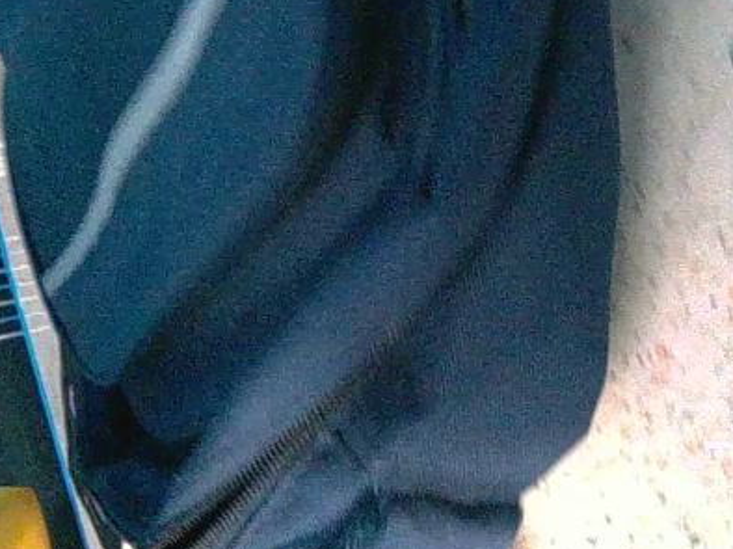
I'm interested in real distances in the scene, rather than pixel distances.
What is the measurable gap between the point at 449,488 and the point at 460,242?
5.8cm

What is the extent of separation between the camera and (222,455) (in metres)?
0.158

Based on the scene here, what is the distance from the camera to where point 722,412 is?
0.523ft

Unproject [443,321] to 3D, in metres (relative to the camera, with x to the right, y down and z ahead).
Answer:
(0.015, 0.009, 0.143)

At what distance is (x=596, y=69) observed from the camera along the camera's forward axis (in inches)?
5.41

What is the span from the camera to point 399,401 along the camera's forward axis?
14.7cm

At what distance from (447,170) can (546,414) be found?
6.3 centimetres

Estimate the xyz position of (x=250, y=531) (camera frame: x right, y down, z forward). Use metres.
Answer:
(-0.026, 0.057, 0.165)

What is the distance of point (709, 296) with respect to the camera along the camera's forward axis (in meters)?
0.157

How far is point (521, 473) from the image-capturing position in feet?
0.546

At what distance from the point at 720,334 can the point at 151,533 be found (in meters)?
0.140

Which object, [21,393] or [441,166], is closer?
[441,166]

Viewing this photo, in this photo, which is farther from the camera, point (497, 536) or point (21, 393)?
point (21, 393)

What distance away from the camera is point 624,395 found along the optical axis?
18.0 centimetres

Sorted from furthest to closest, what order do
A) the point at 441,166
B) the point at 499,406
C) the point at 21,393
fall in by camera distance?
the point at 21,393 → the point at 499,406 → the point at 441,166

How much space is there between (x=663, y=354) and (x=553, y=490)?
5.8 cm

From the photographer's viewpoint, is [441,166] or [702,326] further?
[702,326]

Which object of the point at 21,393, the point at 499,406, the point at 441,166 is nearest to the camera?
the point at 441,166

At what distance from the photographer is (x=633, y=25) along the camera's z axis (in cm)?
15.9

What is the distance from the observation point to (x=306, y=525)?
0.541 feet

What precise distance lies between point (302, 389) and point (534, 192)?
6.1cm

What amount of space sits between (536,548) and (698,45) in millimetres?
145

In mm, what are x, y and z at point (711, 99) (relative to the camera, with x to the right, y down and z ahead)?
(72, -36, 148)
